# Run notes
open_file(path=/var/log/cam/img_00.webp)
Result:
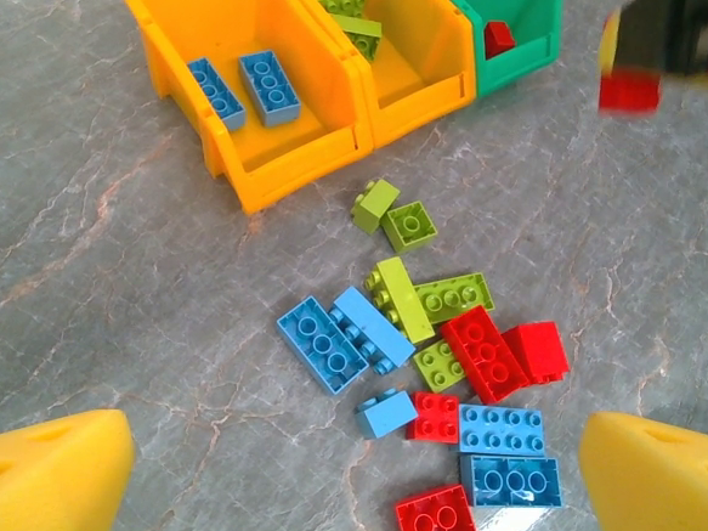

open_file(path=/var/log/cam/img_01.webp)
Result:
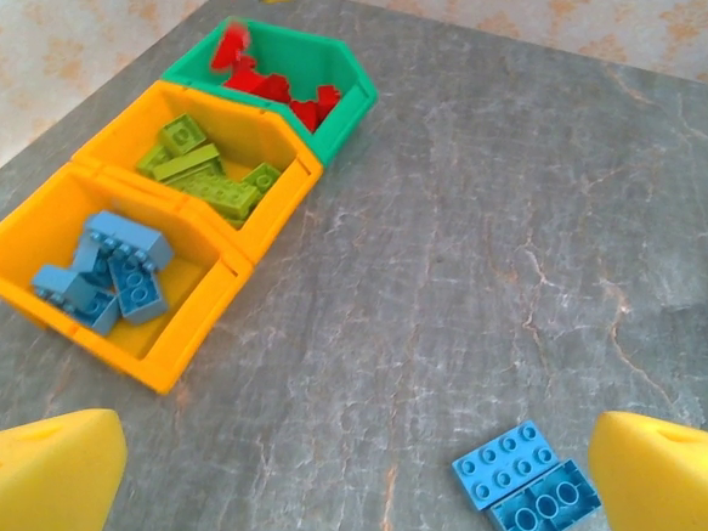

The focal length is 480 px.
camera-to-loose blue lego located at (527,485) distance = 30.5 cm.
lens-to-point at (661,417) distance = 34.4 cm.
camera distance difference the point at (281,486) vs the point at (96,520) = 24.4 cm.
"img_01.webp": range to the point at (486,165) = 48.4 cm.
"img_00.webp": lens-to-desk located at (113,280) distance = 33.8 cm.
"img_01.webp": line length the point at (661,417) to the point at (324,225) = 30.7 cm.
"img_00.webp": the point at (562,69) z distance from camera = 52.2 cm.
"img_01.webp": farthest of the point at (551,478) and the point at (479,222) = The point at (479,222).
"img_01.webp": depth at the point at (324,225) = 45.1 cm.
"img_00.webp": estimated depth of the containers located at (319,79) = 38.8 cm.
